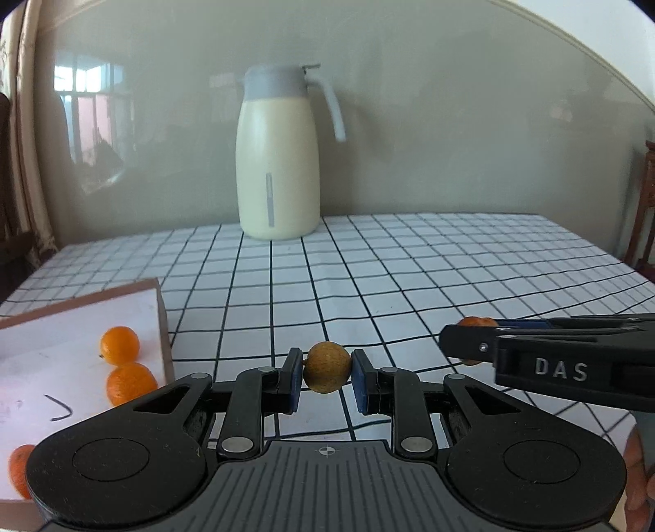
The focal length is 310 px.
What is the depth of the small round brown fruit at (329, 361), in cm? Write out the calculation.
True size ≈ 2.4 cm
Endpoints: (315, 391), (338, 344)
Size in the image = √((338 − 315)² + (391 − 344)²) = 52 px
Depth = focal length × true size ÷ size in the image = 310 × 2.4 ÷ 52 = 14.3 cm
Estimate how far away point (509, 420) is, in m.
0.063
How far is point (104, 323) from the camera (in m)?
0.243
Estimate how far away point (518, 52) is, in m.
0.466
